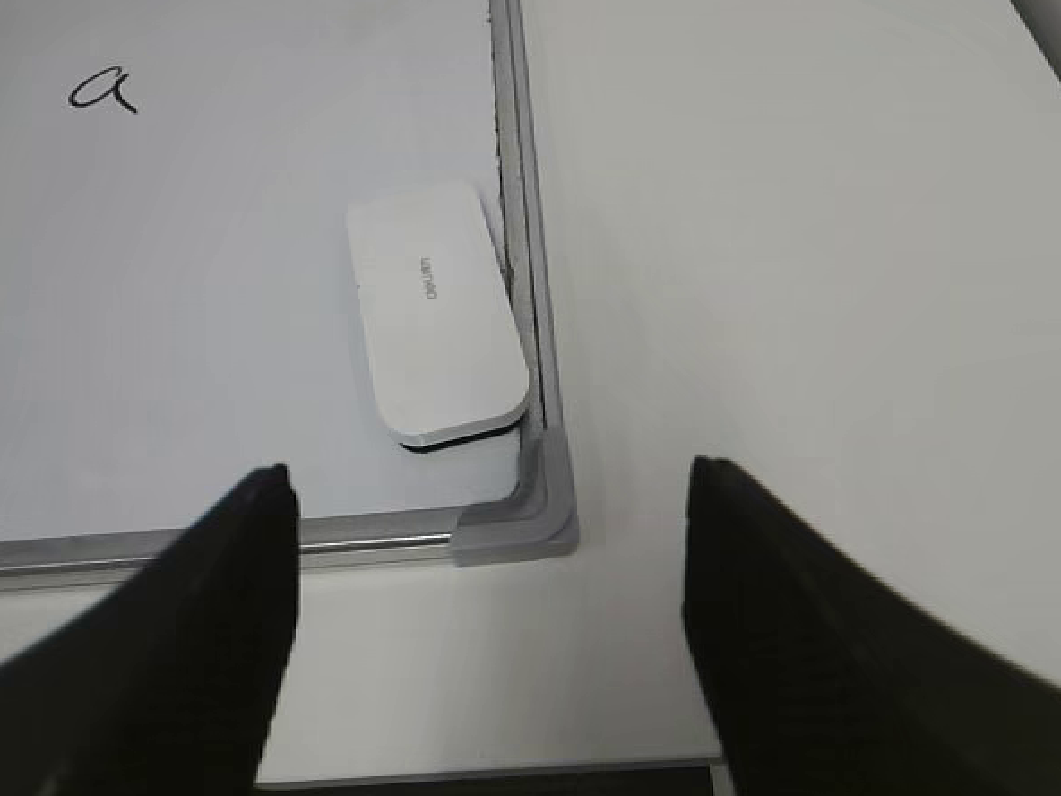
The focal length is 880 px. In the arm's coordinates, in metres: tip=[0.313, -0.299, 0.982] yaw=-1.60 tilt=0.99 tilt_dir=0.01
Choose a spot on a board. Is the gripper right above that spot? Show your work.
Board: pixel (241, 246)
Spot straight below the gripper: (522, 744)
Offset right in the picture ≈ -0.130 m
Offset up in the picture ≈ 0.229 m
Picture right, in the arm's axes = (cos(yaw), sin(yaw)) = (cos(-1.60), sin(-1.60)) = (-0.029, -1.000)
Picture up, in the arm's axes = (-sin(yaw), cos(yaw)) = (1.000, -0.029)
Move = offset right × picture right + offset up × picture up = -0.130 × (-0.029, -1.000) + 0.229 × (1.000, -0.029) = (0.233, 0.123) m
New position = tip + move = (0.313, -0.299) + (0.233, 0.123) = (0.546, -0.176) m
Distance to move = √(0.233² + 0.123²) = 0.263 m
Lined up (within 0.02 m)? 0.263 ≥ 0.02, so no
